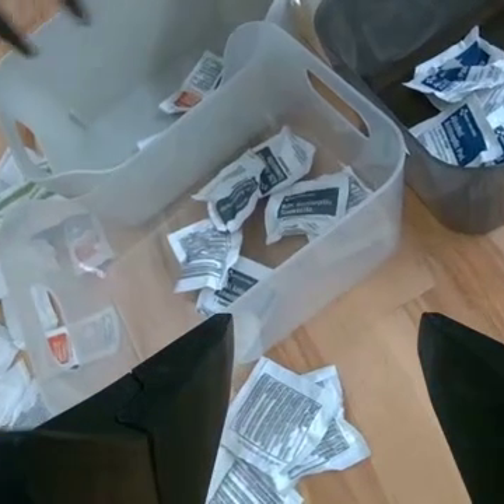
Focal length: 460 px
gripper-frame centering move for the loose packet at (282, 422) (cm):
1.5 to the left, 10.6 down
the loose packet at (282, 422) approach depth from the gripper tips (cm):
9.3
